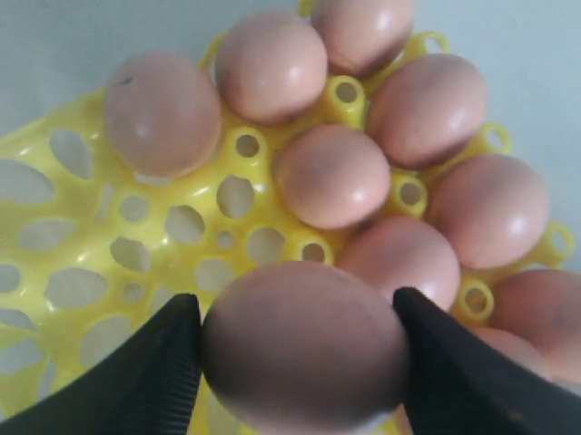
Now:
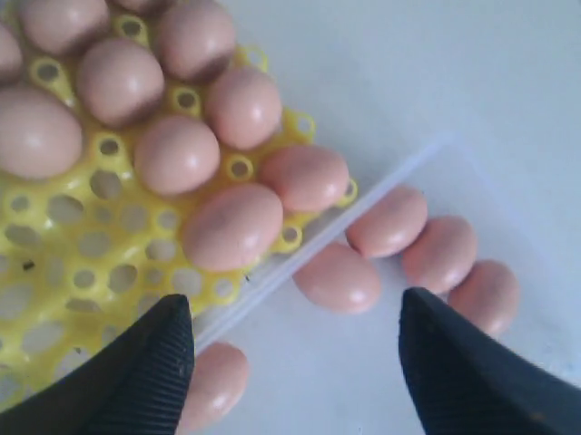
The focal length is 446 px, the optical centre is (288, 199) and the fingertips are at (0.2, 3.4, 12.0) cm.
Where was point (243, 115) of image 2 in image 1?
[499, 227]
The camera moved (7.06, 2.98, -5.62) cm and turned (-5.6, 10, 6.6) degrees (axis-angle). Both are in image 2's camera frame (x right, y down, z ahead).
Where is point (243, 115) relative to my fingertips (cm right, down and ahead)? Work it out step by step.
In image 1: (499, 227)
Lens distortion: small
Without the rotation = (499, 227) rotated by (5.6, -10, -6.6) degrees = (410, 164)
Disparity in x = 410 − 243 = 167 px
Pixels from centre = 410 − 288 = 122 px
Depth = (focal length × move right − pixels from centre × move ahead) ÷ disparity = (446 × 7.06 − 122 × (-5.62)) ÷ 167 = (3148.76 − (-685.64)) ÷ 167 = 3834.4 ÷ 167 = 23.0 cm
Right of the camera = (x − centre x) × depth ÷ focal length = (243 − 288) × 23.0 ÷ 446 = -2.3 cm
Down from the camera = (y − centre y) × depth ÷ focal length = (115 − 199) × 23.0 ÷ 446 = -4.3 cm
From the fingertips = (right, down, depth) − fingertips = (-2.3, -4.3, 23.0) − (0.2, 3.4, 12.0) = (-2.5, -7.7, 11.0) cm
Is that point where the fingertips would close? no
